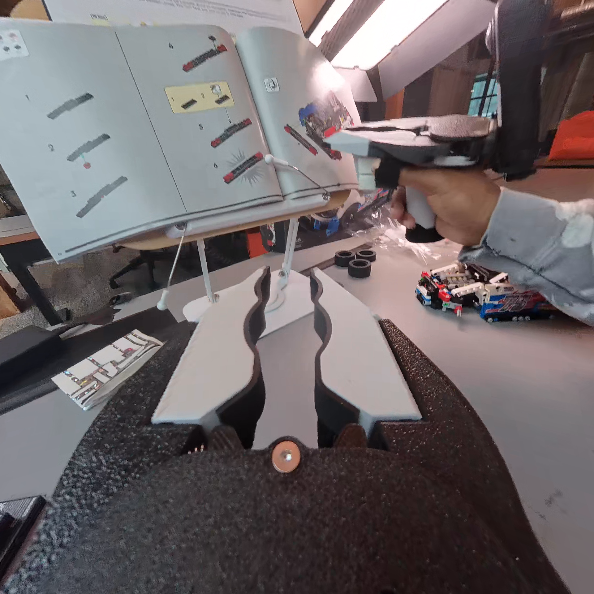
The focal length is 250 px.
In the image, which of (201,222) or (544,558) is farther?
(201,222)

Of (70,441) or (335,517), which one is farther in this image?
(70,441)

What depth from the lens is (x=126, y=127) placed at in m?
0.24

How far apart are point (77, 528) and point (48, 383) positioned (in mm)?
373

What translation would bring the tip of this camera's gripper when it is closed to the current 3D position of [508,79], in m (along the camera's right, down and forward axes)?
(0.156, -0.146, 0.032)

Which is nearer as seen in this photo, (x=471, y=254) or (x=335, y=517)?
(x=335, y=517)

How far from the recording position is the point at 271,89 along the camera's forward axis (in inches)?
11.60

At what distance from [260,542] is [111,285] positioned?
2.58 metres

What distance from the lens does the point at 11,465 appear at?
22.1 cm

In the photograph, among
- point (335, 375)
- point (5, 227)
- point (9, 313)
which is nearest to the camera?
point (335, 375)

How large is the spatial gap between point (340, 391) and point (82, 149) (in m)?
0.30

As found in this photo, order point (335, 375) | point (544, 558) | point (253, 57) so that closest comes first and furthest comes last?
point (544, 558) → point (335, 375) → point (253, 57)

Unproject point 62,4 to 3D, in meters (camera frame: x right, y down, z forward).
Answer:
(-0.213, -0.266, 0.226)

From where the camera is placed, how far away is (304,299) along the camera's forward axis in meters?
0.42

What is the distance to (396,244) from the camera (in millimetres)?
576

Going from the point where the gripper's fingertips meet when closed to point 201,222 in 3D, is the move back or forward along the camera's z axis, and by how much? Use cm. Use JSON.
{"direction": "forward", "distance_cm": 11.1}

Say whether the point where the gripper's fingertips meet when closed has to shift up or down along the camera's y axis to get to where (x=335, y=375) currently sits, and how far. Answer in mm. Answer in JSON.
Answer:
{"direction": "down", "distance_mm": 38}

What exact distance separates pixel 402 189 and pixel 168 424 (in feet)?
1.06

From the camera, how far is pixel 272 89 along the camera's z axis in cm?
29.5

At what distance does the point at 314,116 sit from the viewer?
12.76 inches

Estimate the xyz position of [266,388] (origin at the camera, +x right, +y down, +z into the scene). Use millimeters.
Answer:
(-33, 100, 274)

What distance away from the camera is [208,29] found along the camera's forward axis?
265 millimetres

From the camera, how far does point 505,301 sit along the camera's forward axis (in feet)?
1.08

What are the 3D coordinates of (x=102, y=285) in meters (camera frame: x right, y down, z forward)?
(-1.710, -0.099, 2.191)

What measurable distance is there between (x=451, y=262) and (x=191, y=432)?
1.849ft

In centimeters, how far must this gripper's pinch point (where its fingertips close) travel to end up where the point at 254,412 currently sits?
9.4

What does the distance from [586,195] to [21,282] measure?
2572 mm
